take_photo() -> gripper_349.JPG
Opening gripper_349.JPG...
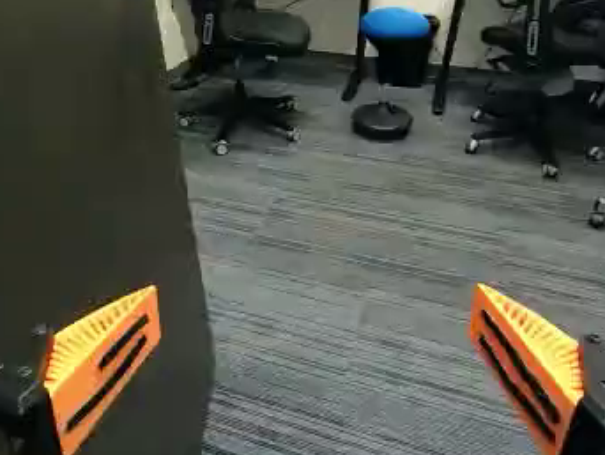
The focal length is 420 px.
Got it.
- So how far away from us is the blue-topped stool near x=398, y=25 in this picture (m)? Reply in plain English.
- Close to 1.8 meters.
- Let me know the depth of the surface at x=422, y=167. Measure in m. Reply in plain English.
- About 2.0 meters.
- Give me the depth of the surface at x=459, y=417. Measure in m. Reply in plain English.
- Estimated at 1.1 meters.
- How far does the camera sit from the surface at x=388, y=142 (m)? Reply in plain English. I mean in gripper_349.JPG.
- Looks like 2.1 meters.
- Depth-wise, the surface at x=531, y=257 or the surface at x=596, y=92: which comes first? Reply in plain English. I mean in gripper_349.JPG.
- Should be the surface at x=531, y=257.
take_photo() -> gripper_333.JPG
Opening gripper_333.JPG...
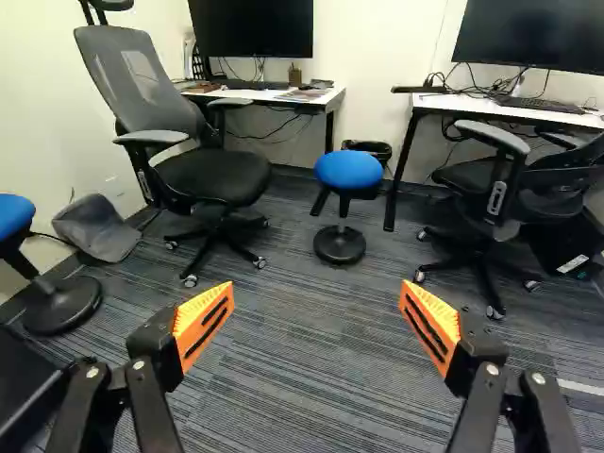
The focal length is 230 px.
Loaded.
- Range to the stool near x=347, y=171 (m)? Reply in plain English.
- About 1.0 meters.
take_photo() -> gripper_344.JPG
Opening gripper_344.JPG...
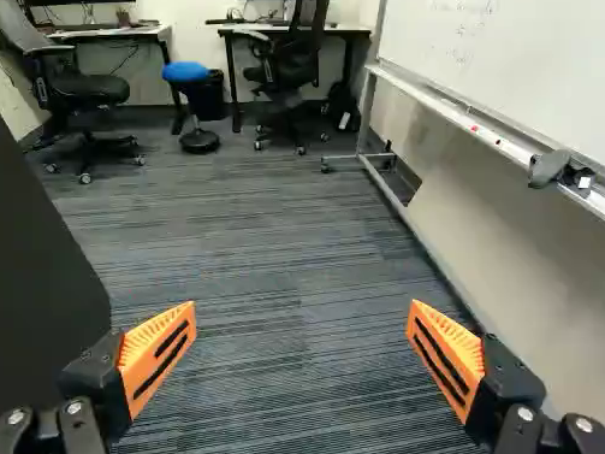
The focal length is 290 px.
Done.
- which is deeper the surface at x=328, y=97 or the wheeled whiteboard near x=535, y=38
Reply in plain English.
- That would be the surface at x=328, y=97.
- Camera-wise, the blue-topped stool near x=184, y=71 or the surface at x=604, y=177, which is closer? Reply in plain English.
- the surface at x=604, y=177
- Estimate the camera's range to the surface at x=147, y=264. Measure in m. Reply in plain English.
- It's about 1.3 meters away.
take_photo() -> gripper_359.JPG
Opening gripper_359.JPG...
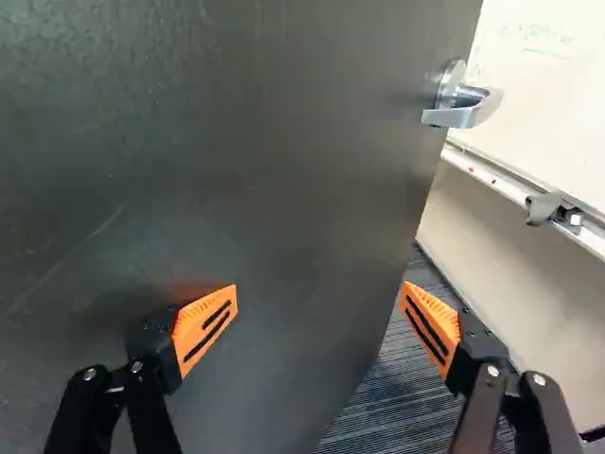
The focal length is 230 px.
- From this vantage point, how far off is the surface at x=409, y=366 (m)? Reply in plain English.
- Roughly 0.9 meters from the viewpoint.
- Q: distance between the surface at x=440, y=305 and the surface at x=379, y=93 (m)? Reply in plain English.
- My estimate is 0.2 meters.
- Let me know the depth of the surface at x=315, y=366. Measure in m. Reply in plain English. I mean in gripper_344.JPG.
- The surface at x=315, y=366 sits about 1.0 meters away.
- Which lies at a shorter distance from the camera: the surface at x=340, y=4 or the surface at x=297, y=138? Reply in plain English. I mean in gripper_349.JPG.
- Pretty sure it's the surface at x=297, y=138.
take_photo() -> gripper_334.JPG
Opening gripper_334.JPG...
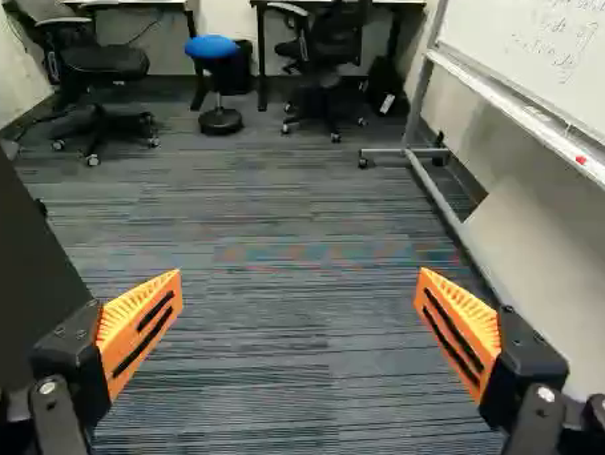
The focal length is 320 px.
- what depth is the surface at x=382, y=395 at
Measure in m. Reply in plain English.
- Looks like 1.0 meters.
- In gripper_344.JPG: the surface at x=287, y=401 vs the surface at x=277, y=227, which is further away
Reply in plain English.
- Looks like the surface at x=277, y=227.
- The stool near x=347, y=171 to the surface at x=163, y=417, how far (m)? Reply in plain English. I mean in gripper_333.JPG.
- Approximately 1.0 meters.
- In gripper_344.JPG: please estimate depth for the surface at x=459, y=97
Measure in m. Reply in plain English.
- Around 1.1 meters.
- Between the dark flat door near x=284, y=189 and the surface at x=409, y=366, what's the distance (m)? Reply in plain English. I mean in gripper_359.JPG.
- The distance is about 1.1 meters.
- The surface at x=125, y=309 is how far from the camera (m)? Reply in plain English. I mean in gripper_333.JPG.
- That's 1.1 meters.
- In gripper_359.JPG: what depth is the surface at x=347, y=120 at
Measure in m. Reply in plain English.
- 0.2 meters or so.
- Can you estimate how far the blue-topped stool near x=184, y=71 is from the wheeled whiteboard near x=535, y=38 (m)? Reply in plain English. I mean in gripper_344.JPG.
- I'd say 1.9 meters.
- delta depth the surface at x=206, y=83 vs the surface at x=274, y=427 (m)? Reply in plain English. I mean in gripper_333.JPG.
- The surface at x=206, y=83 is farther by 0.8 meters.
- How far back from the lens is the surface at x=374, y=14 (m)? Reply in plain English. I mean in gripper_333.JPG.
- Close to 1.4 meters.
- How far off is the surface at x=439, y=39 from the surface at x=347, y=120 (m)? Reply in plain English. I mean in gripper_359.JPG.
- Best guess: 0.2 meters.
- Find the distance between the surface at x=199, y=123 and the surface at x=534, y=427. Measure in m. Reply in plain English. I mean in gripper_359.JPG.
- 0.2 meters or so.
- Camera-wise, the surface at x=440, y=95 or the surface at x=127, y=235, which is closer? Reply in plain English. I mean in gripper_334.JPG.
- Looks like the surface at x=127, y=235.
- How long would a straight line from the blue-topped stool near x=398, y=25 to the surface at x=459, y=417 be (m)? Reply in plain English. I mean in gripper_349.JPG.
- It comes to 1.5 meters.
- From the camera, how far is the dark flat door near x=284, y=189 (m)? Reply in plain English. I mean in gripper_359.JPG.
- 0.2 meters from the camera.
